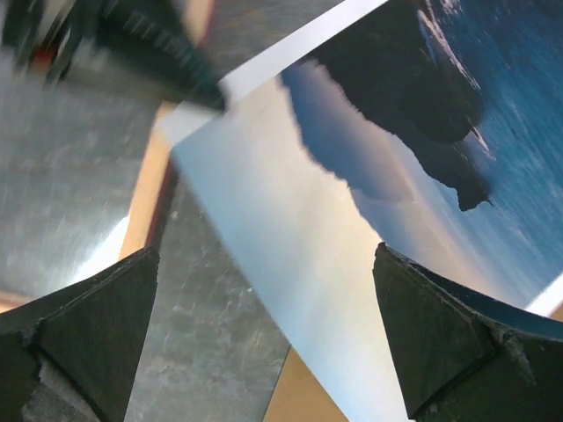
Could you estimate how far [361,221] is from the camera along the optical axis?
12.05 inches

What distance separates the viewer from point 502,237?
1.049 ft

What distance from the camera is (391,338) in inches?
5.04

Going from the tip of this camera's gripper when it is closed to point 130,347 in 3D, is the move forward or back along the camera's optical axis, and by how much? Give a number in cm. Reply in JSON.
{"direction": "back", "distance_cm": 3.3}

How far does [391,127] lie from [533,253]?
15.8 cm

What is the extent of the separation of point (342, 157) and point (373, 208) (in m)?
0.048

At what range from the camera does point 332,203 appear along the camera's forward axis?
0.304 m

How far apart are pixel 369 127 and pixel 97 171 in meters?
0.218

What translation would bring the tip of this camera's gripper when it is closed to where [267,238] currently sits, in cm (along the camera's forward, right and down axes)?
(14.4, -0.4, 0.4)

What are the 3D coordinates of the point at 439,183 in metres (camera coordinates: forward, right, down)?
(0.320, 0.131, -0.023)

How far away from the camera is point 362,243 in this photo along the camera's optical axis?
11.98 inches

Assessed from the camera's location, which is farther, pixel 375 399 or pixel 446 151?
pixel 446 151

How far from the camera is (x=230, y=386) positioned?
0.900 feet

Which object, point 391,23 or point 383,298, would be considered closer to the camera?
point 383,298

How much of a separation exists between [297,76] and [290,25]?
0.157 ft

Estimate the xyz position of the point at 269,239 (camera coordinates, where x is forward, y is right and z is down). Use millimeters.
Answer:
(293, -9, 22)

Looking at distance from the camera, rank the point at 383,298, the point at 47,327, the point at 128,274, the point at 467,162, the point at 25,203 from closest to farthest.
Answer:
the point at 47,327, the point at 128,274, the point at 383,298, the point at 25,203, the point at 467,162

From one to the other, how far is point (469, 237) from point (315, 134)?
0.154 meters

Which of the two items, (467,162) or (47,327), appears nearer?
(47,327)

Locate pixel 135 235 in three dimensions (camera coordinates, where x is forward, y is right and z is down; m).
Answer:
(0.259, -0.101, 0.017)

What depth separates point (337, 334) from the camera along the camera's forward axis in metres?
0.291

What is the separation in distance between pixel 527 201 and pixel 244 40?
27.5 cm

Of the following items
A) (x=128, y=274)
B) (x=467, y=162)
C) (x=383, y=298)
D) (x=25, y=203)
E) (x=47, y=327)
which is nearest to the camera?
(x=47, y=327)

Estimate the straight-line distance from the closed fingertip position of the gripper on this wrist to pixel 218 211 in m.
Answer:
0.148

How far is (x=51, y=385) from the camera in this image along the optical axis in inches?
2.91

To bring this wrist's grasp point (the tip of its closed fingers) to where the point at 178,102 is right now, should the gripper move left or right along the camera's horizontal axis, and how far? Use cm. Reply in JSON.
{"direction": "left", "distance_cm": 4.5}

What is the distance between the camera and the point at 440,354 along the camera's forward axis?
0.304 feet
